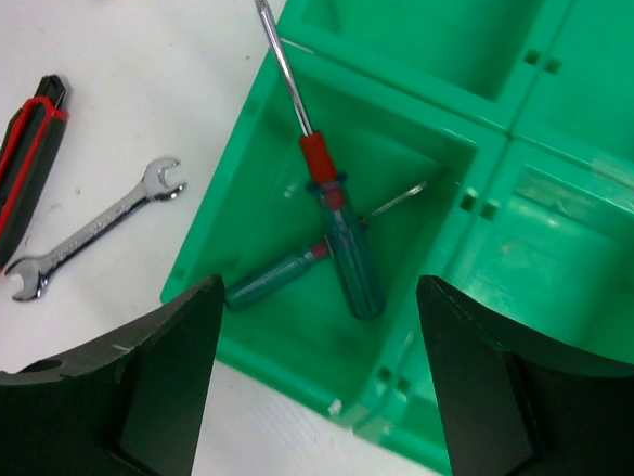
[request] The wrench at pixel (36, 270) is on the left or the right of the end effector? Reply in plain English.
[reply] Should be left.
[request] Along the direction of approach, how far does the wrench lie ahead of the tips? Reply in plain English.
[reply] Roughly 3.7 inches ahead of the tips.
